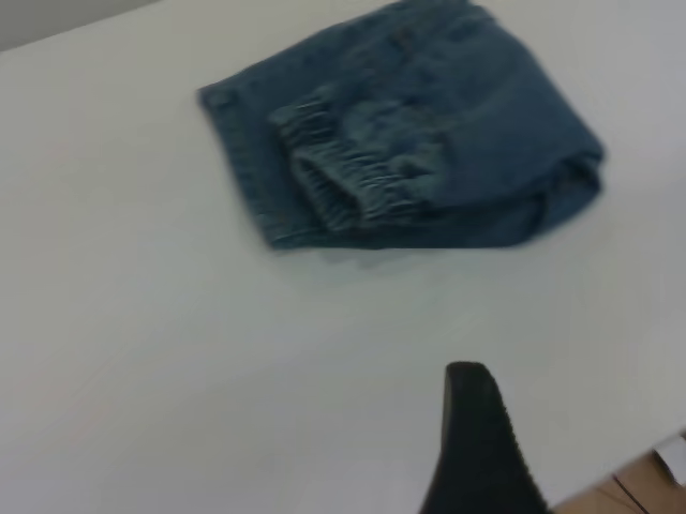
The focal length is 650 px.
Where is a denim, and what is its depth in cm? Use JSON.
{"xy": [408, 127], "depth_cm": 51.9}
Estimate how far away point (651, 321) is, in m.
0.48
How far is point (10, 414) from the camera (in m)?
0.44
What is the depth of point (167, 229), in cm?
51.8
